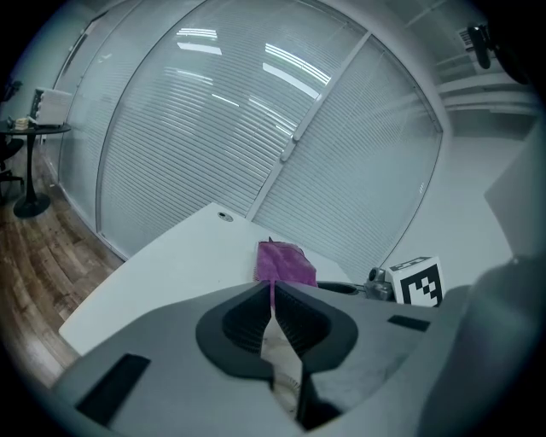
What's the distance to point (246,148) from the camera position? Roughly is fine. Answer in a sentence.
I'd say 520 millimetres.

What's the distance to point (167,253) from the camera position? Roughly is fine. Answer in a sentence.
I'd say 203 millimetres.

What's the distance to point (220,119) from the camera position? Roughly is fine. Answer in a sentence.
I'd say 465 millimetres.

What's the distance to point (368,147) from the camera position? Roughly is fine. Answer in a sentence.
I'd say 567 millimetres.

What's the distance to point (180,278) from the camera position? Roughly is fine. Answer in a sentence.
I'd say 179 millimetres.

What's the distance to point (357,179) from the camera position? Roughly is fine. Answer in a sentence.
I'd say 621 millimetres.

